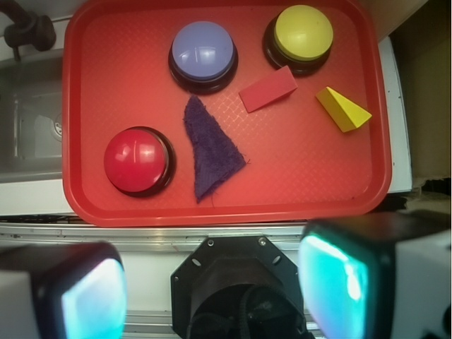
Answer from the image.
the lavender button grip opening - 0.073 meters
the lavender button range from camera - 0.260 meters
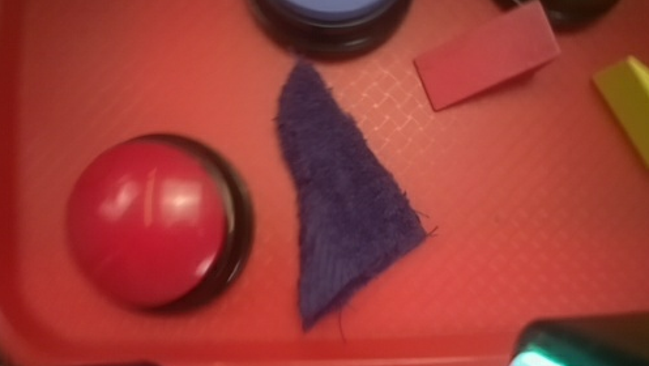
the flat pink-red rectangle grip opening - 0.030 meters
the flat pink-red rectangle range from camera - 0.211 meters
